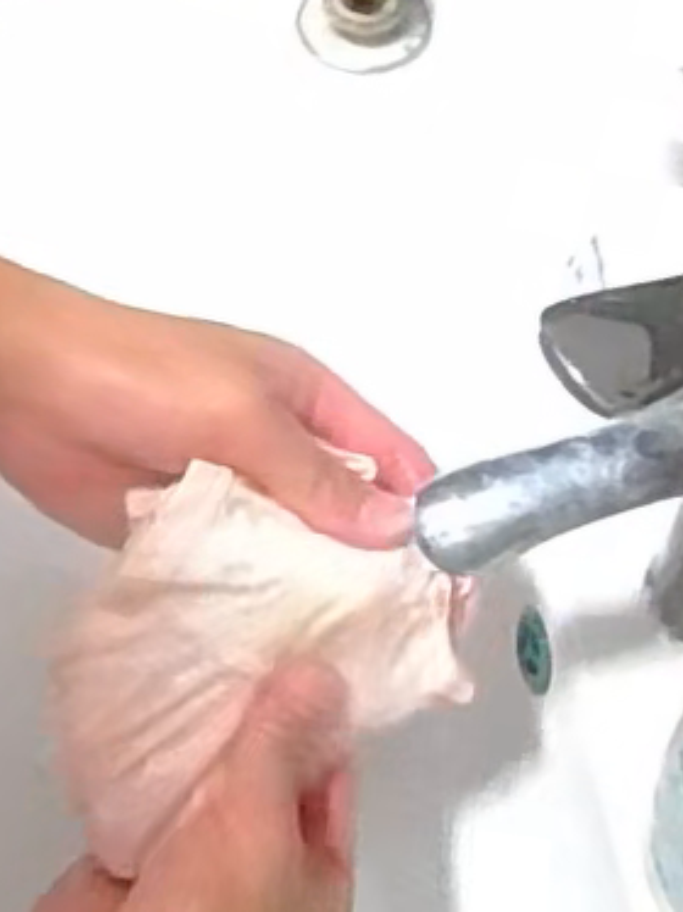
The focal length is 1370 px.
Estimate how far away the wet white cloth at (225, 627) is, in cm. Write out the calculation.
Opposite edges: (69, 793), (469, 582)
Real size ≈ 13.8 cm
Size in the image = sqrt((469 - 69)^2 + (793 - 582)^2) = 452 px
Distance from the camera = focal length * real size / size in the image = 1370 * 13.8 / 452 = 41.8 cm
